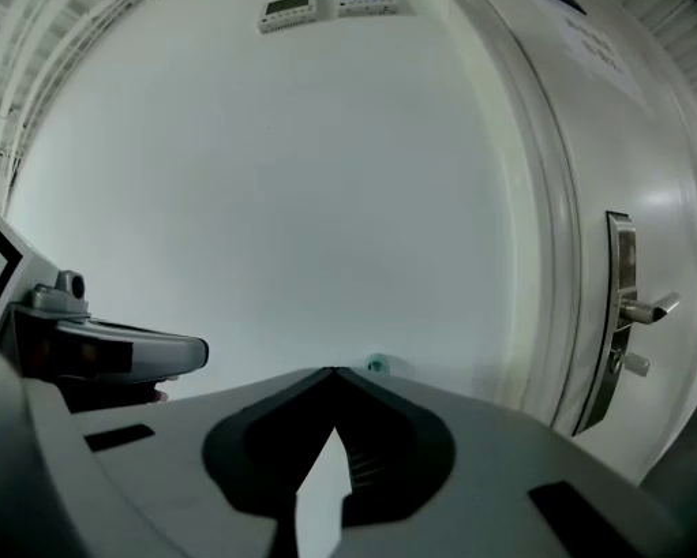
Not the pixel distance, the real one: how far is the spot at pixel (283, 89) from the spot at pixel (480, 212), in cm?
25.2 centimetres

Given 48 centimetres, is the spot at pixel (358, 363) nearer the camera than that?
yes

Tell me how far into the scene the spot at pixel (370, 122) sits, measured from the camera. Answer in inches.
6.7 inches

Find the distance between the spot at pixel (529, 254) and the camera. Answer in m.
0.160 metres

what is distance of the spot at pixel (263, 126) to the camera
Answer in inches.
7.0 inches

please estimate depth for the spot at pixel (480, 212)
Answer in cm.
17.5 centimetres

